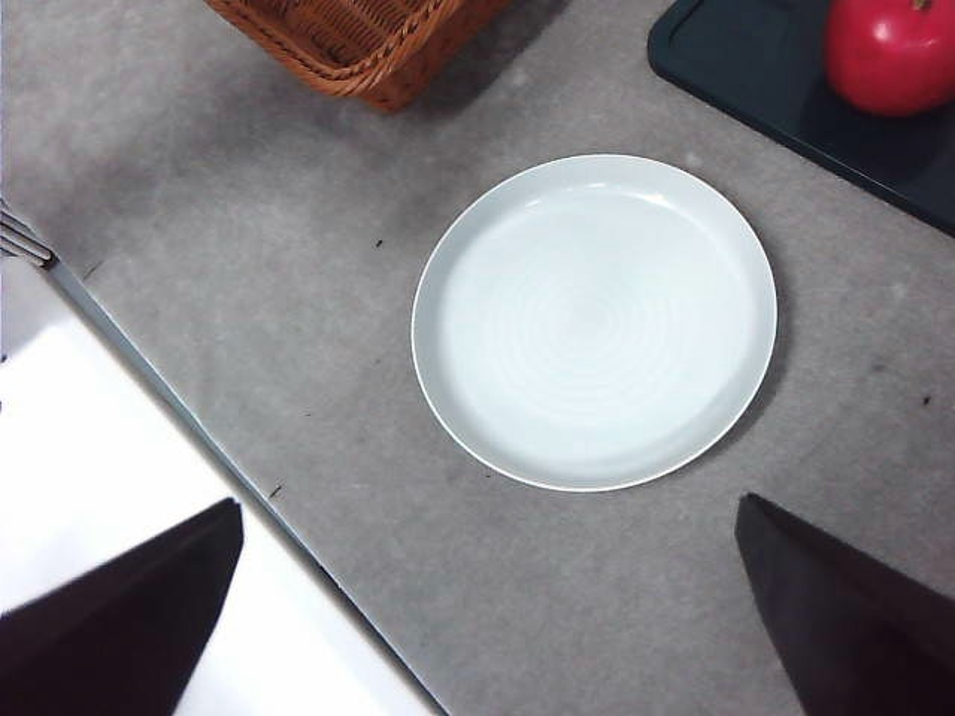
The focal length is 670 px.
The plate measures 0.186 metres across.
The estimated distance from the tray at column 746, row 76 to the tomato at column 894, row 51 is 0.089 metres.
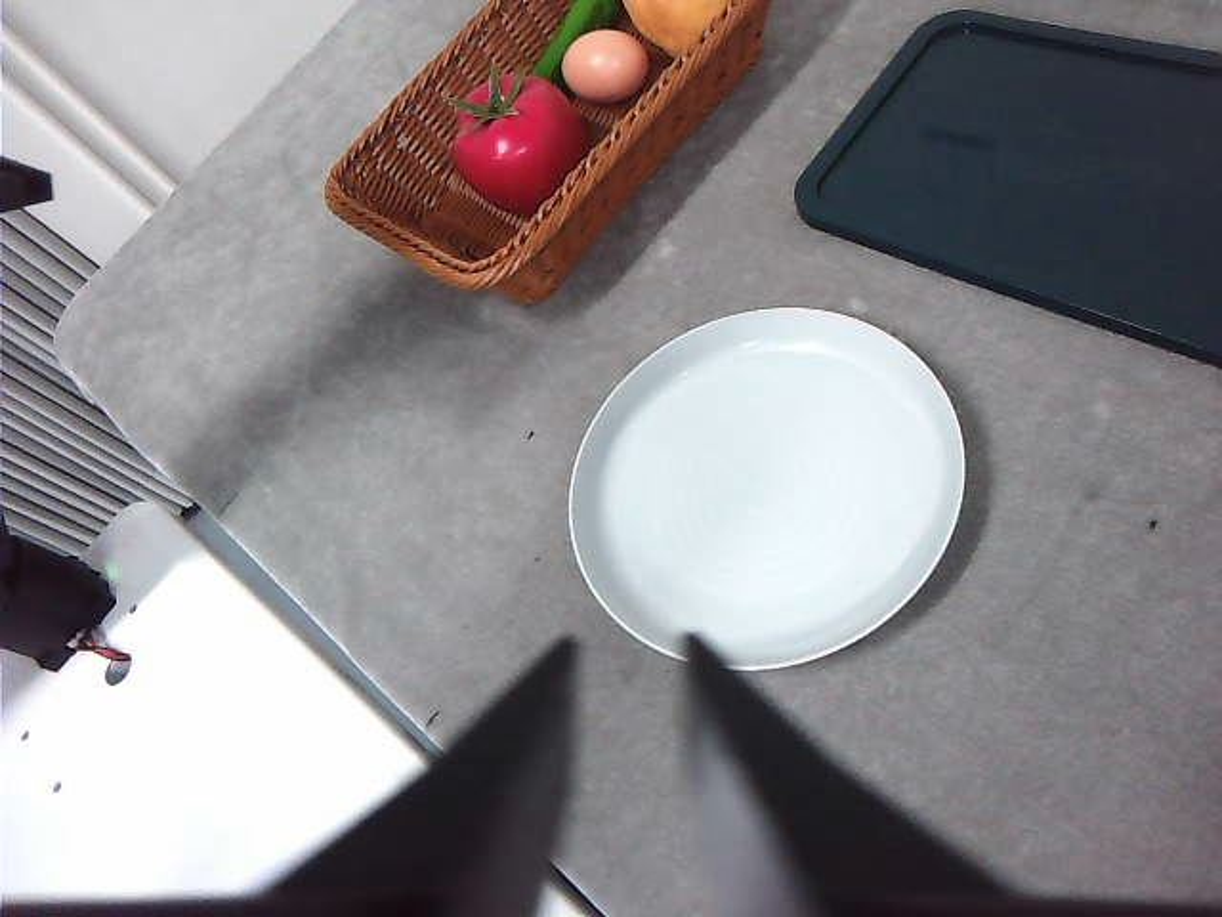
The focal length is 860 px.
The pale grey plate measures 0.185 metres across.
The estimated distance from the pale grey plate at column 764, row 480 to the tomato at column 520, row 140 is 0.242 metres.
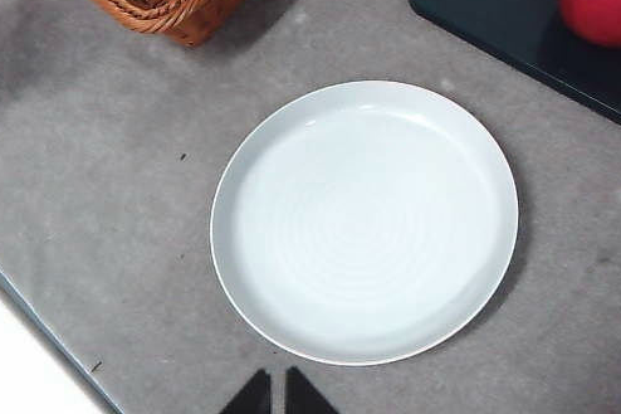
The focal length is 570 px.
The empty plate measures 0.185 metres across.
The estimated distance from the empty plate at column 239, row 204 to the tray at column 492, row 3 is 0.218 metres.
